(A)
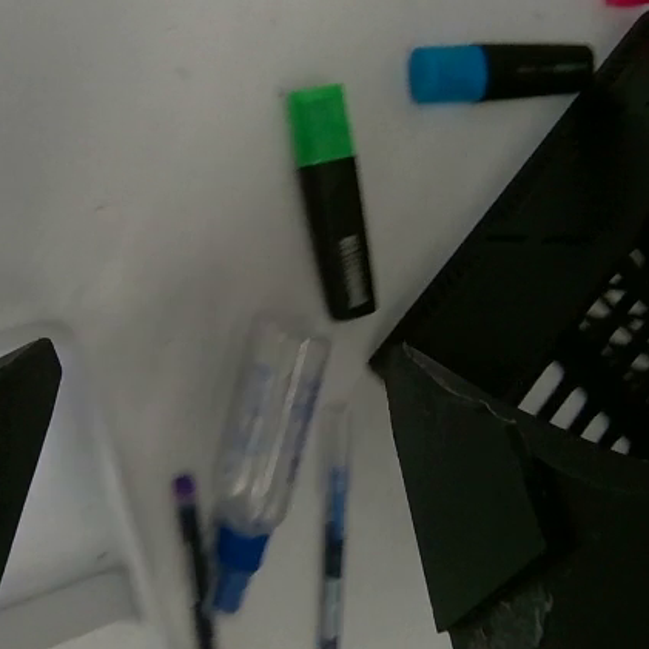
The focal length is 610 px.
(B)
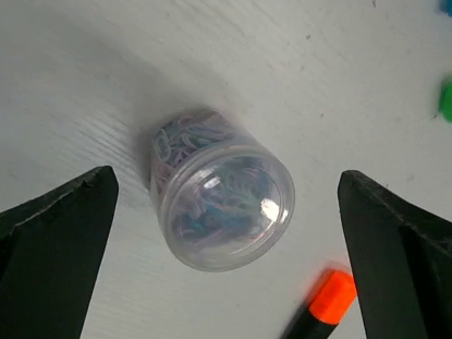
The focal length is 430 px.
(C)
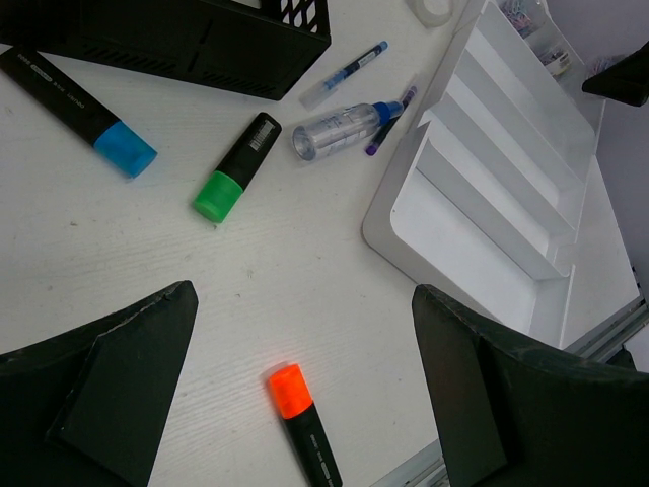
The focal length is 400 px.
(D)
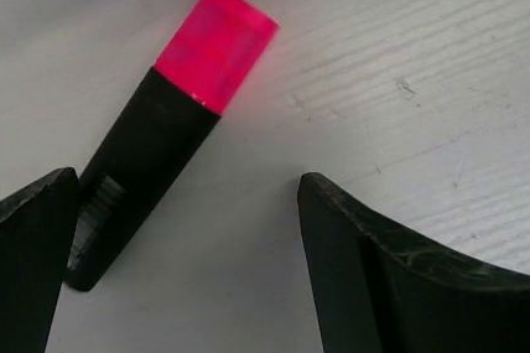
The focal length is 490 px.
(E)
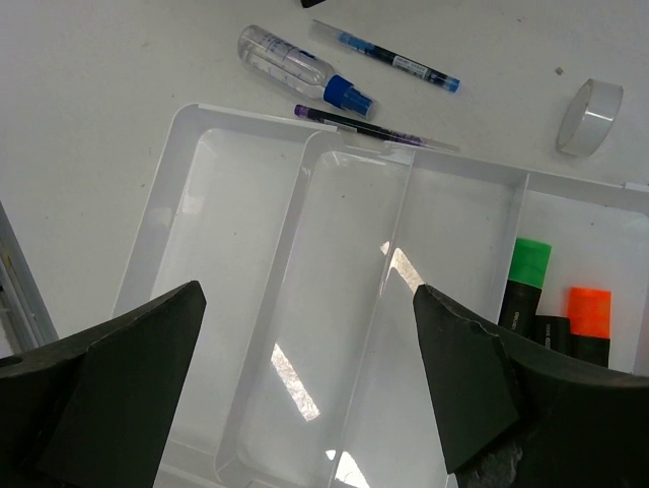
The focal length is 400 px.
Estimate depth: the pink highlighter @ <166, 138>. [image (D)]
14.7 cm
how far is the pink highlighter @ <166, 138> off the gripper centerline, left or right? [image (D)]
0.6 cm left
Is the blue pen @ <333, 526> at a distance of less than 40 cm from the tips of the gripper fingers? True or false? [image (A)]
True
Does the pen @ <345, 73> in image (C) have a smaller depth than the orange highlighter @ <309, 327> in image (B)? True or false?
False
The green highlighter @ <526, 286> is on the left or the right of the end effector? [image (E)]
Right
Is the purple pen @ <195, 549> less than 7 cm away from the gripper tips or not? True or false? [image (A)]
False
